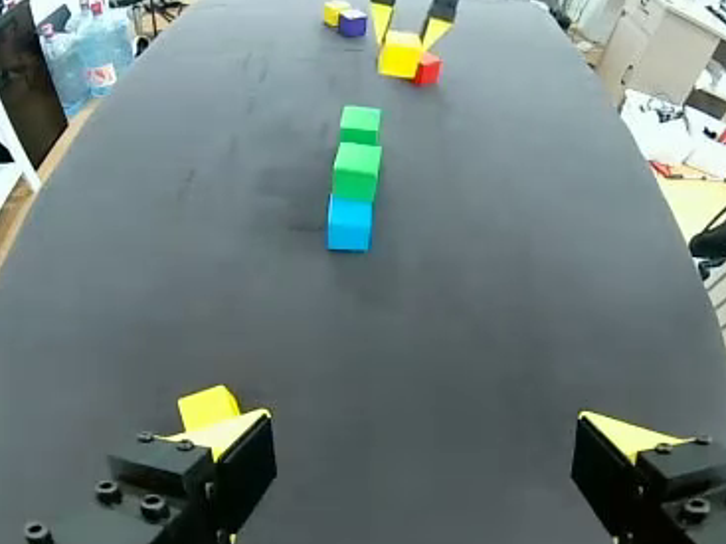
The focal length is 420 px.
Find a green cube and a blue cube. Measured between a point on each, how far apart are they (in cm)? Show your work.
Green cube: pixel (357, 163), depth ≈ 28.0 cm
Blue cube: pixel (349, 232), depth ≈ 29.4 cm
Difference in the image plane ≈ 4.8 cm
Depth difference = 29.4 - 28.0 = 1.4 cm
Distance = √(difference in the image plane² + depth difference²) = √(4.8² + 1.4²) = 5.0 cm
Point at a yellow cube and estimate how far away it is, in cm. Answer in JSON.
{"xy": [400, 50], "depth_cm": 31.3}
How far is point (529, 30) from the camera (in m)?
0.632
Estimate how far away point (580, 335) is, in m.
0.301
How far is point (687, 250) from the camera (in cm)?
38.1
